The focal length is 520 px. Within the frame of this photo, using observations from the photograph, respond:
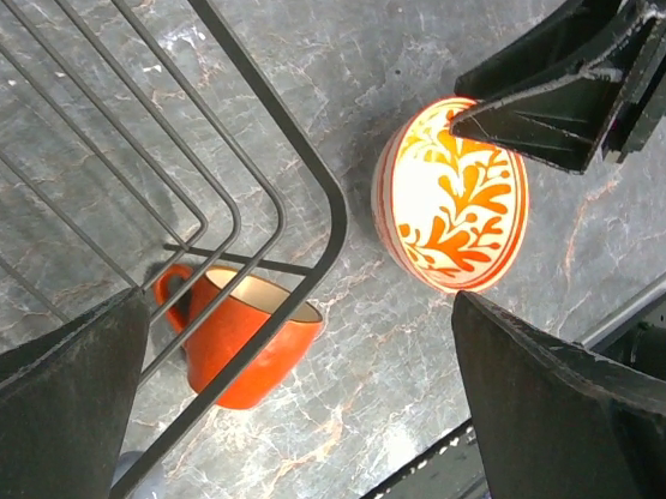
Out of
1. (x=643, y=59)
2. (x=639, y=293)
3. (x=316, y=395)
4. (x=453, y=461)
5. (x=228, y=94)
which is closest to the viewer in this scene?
(x=643, y=59)

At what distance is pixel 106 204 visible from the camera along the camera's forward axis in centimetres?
24.8

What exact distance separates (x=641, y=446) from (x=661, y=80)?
0.787 feet

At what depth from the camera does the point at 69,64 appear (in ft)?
0.777

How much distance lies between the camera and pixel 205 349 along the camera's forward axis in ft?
0.783

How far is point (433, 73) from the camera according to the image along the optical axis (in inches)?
14.48

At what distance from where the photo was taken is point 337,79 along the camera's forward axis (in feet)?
1.056

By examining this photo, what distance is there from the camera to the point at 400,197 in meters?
0.339

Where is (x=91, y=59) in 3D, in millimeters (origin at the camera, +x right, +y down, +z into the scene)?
(-117, -92, 242)

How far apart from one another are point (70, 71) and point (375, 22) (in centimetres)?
19.3

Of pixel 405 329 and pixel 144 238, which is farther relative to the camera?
pixel 405 329

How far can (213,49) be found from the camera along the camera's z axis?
0.905ft

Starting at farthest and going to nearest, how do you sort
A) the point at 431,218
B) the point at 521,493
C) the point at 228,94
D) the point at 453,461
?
the point at 453,461
the point at 431,218
the point at 228,94
the point at 521,493

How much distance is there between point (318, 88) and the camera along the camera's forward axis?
0.315m

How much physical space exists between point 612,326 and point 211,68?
44.1 centimetres

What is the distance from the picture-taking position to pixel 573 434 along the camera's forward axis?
8.4 centimetres

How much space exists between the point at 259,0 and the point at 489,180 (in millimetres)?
181

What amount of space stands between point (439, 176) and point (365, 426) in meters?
0.171

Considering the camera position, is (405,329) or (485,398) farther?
(405,329)

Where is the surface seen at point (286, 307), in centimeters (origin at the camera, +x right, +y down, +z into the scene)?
(-1.6, 2.0, 17.7)

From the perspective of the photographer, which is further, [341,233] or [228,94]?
[228,94]

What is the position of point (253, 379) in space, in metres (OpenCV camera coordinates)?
(-0.037, 0.060, 0.240)

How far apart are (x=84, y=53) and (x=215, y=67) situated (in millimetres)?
66
